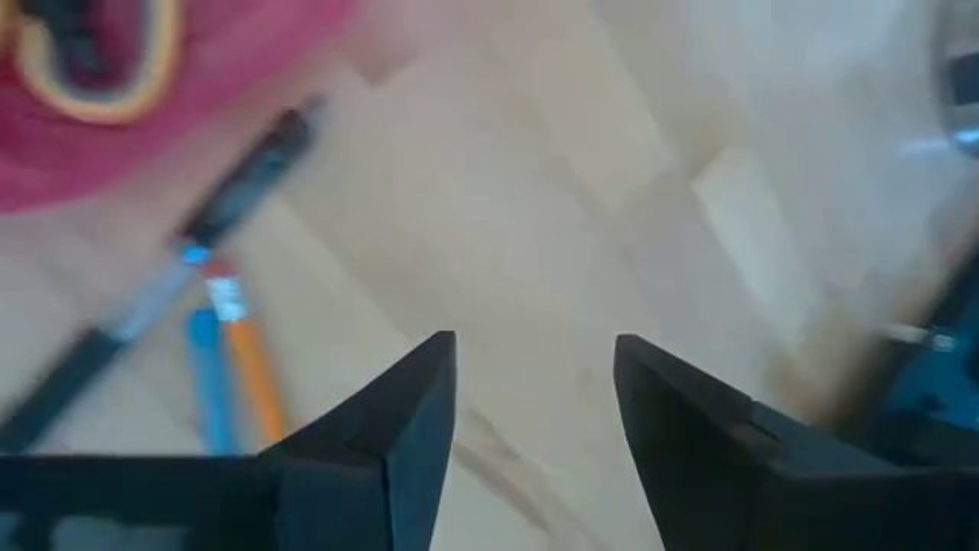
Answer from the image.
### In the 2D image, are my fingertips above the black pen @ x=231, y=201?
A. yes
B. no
B

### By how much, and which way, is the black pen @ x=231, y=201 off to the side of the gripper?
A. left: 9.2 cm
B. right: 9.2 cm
A

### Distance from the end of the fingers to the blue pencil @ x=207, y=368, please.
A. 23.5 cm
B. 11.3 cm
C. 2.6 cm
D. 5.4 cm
B

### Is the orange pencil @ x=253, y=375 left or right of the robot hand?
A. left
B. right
A

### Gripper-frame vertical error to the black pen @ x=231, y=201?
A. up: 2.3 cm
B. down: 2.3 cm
A

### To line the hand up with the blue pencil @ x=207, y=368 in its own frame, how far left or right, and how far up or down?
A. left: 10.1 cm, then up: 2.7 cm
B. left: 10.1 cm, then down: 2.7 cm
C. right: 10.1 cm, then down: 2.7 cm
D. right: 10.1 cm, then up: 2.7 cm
B

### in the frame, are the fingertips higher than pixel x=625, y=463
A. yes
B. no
A

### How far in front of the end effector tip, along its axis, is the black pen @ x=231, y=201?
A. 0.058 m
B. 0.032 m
A

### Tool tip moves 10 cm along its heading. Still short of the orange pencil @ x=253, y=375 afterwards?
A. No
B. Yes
A

